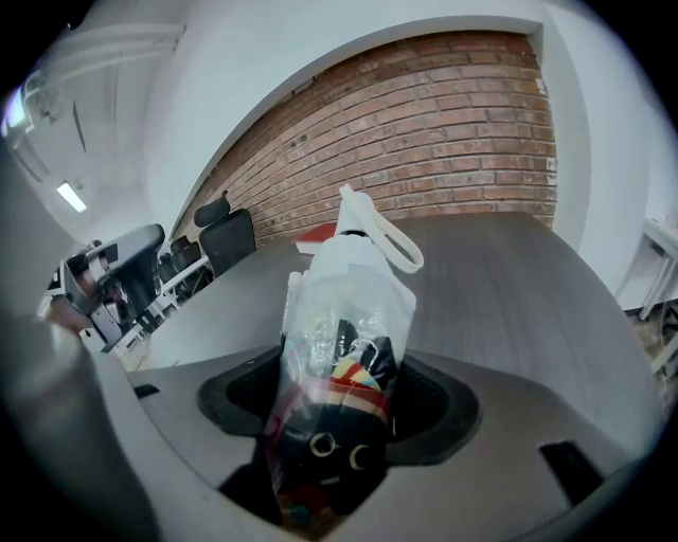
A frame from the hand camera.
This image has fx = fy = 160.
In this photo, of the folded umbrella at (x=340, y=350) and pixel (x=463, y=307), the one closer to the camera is the folded umbrella at (x=340, y=350).
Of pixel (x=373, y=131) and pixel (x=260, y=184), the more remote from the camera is pixel (x=260, y=184).
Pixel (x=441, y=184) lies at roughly 0.530 m from the camera.
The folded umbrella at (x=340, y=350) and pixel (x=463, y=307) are 0.224 m apart.
